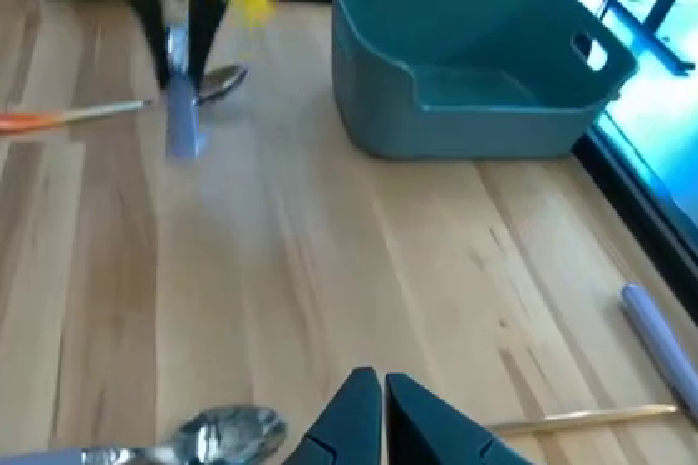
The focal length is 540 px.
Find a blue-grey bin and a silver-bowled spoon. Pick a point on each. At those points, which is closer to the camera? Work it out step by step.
Blue-grey bin: pixel (467, 82), depth ≈ 46.5 cm
Silver-bowled spoon: pixel (223, 442), depth ≈ 23.0 cm
Comparison: 23.0 < 46.5
Closer to the camera: silver-bowled spoon
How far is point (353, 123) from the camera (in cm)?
37.8
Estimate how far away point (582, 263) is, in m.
0.352
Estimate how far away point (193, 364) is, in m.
0.260
